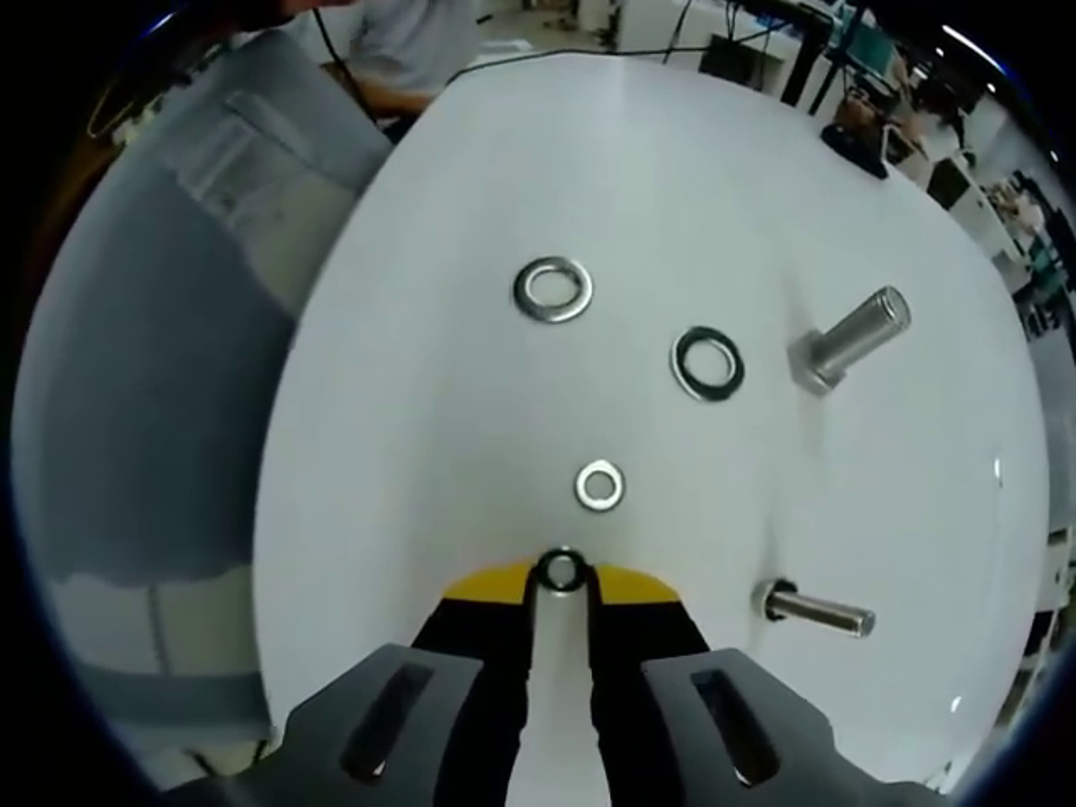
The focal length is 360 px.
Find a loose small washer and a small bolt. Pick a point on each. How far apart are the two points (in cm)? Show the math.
Loose small washer: at (597, 488), depth ≈ 12.9 cm
Small bolt: at (812, 611), depth ≈ 8.0 cm
Difference in the image plane ≈ 8.0 cm
Depth difference = 12.9 − 8.0 = 4.9 cm
Straight-line distance = √(difference in the image plane² + depth difference²) = √(8.0² + 4.9²) = 9.4 cm
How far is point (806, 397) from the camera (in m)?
0.137
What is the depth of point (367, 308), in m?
0.154
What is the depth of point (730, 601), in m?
0.115
